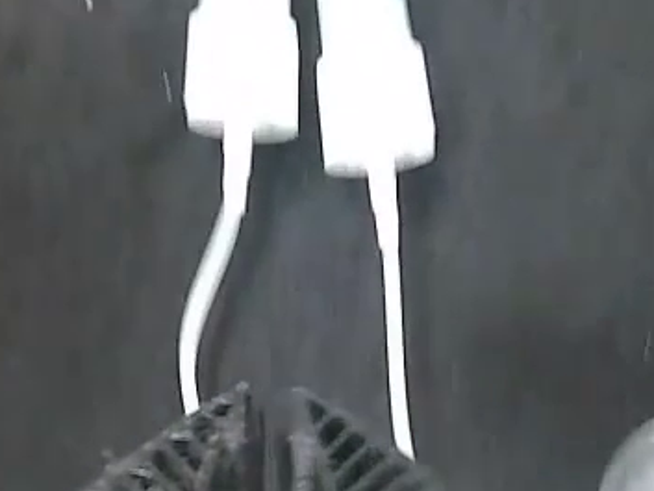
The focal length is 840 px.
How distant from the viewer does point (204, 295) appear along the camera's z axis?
18.5 centimetres

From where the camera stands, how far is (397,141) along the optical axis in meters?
0.17

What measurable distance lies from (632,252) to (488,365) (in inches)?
1.56

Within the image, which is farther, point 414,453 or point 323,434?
point 414,453

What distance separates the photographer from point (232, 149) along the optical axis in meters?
0.18

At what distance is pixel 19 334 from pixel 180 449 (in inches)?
3.43

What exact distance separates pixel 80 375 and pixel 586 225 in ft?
0.38

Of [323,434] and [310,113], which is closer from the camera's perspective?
[323,434]

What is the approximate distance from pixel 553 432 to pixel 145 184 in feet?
0.34

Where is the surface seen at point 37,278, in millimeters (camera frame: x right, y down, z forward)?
(-64, 7, 186)

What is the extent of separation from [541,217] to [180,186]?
0.08m

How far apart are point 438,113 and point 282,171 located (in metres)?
0.04

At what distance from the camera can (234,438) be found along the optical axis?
0.385 feet

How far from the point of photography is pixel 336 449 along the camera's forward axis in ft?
0.38

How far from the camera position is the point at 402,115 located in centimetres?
17.0

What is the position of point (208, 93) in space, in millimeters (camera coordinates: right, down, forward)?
(-24, -31, 173)

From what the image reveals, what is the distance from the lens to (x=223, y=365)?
7.27 inches

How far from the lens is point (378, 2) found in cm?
17.1

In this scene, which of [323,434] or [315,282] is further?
[315,282]

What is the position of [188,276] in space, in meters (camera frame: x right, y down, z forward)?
(-0.031, 0.007, 0.185)

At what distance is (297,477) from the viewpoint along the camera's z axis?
0.12 meters
